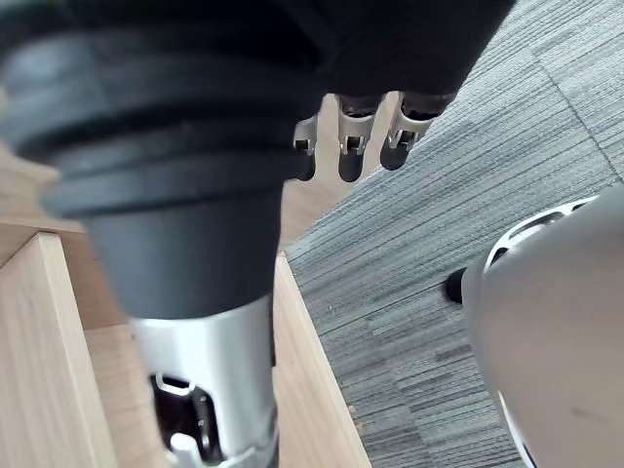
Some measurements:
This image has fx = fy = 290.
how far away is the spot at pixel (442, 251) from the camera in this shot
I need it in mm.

That's 540 mm.

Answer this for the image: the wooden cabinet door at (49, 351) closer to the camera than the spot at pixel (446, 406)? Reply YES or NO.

YES.

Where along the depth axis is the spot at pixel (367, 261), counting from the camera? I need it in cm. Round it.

That's 61 cm.

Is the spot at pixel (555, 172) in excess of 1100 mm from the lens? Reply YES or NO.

NO.

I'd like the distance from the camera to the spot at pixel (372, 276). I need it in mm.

608 mm or so.

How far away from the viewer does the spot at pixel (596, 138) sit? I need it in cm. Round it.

The camera is 45 cm from the spot at pixel (596, 138).

